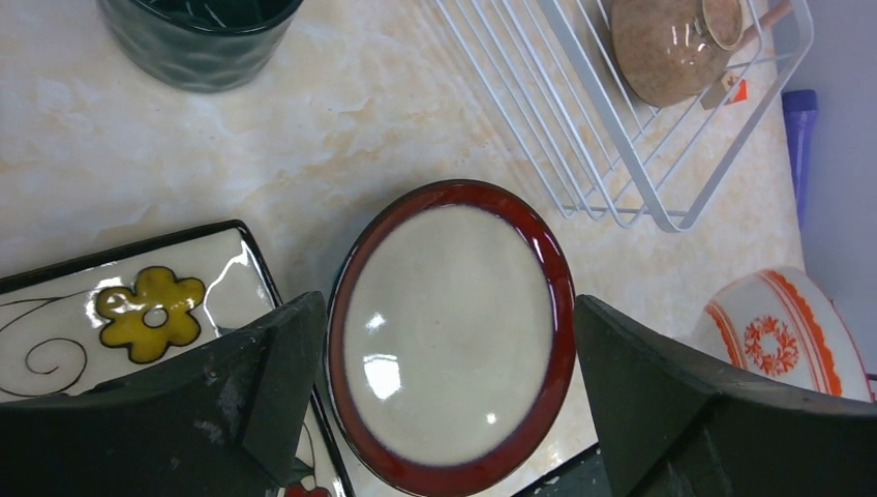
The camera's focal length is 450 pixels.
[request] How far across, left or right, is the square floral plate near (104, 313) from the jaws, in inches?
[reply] Left by 6.4 inches
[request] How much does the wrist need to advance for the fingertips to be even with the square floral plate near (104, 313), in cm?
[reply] Around 3.1 centimetres
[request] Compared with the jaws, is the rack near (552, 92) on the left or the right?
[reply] Right
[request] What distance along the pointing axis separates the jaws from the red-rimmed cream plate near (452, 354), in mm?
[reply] Around 57 millimetres
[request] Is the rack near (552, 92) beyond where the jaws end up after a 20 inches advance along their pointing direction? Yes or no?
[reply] No
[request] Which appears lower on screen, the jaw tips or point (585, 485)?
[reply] Point (585, 485)
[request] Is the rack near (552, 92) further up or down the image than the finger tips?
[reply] Up
